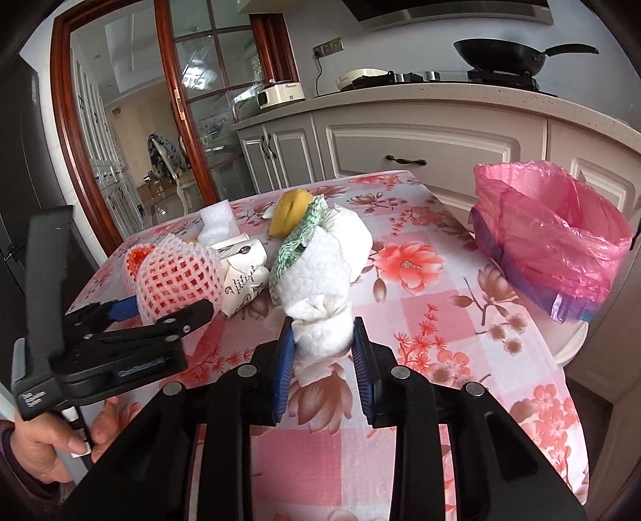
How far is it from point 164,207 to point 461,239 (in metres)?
4.492

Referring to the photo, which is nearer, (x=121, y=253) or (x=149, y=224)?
(x=121, y=253)

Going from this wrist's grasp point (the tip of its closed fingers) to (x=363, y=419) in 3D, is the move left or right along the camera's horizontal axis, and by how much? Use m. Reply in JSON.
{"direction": "right", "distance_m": 0.026}

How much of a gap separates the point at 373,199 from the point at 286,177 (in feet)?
2.799

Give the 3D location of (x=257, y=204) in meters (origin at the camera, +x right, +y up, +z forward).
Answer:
(-0.134, 0.124, 0.493)

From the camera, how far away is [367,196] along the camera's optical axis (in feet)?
1.364

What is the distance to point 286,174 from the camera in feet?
3.725

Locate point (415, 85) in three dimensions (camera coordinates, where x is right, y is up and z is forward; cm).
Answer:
(21.2, 40.6, 42.2)

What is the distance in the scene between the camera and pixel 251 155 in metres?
1.301

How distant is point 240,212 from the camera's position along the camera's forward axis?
1.572ft

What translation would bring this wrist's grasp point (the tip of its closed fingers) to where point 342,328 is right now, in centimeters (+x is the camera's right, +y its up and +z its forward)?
(0.8, 0.7, -1.7)

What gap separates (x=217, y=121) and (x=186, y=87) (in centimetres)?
34.6

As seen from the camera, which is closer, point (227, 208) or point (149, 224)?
point (227, 208)

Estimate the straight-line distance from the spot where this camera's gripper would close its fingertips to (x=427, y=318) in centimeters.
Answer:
11.0

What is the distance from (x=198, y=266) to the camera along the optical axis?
185 millimetres

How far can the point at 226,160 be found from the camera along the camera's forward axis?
1516 millimetres

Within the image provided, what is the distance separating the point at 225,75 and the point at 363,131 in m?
1.315

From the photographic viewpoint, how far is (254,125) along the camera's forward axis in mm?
1087

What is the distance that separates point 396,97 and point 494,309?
1.760 ft

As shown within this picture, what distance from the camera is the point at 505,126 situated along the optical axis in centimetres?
34.1

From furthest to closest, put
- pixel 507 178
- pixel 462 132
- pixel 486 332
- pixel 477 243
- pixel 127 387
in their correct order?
pixel 462 132 > pixel 507 178 > pixel 477 243 > pixel 486 332 > pixel 127 387

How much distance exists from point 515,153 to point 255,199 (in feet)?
1.905

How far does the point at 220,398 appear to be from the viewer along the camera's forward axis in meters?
0.063

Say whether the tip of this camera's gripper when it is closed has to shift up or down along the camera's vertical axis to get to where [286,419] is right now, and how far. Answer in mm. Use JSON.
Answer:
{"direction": "down", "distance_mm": 73}

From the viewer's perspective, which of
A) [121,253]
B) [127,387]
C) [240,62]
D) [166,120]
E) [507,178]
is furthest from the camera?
[166,120]

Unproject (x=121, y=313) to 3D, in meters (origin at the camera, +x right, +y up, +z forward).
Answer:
(-0.182, -0.045, 0.167)
